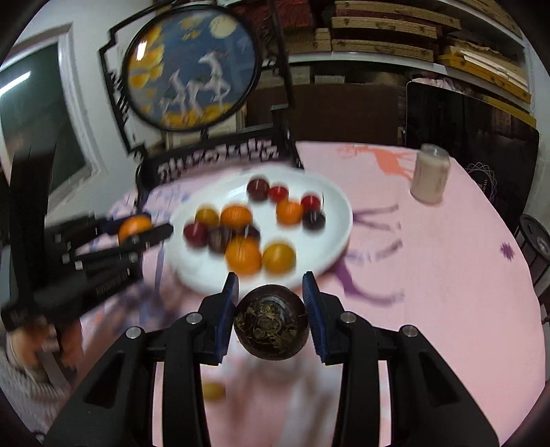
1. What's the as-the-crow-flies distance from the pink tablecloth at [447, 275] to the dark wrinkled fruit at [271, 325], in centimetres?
22.7 cm
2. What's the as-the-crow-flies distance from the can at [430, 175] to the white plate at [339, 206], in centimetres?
16.9 cm
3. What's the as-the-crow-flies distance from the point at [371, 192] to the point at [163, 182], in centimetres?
46.4 cm
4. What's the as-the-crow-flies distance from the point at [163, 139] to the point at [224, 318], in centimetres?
158.2 cm
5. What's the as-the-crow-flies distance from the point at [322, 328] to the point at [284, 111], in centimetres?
42.4 cm
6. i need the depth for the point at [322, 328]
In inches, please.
2.9 in
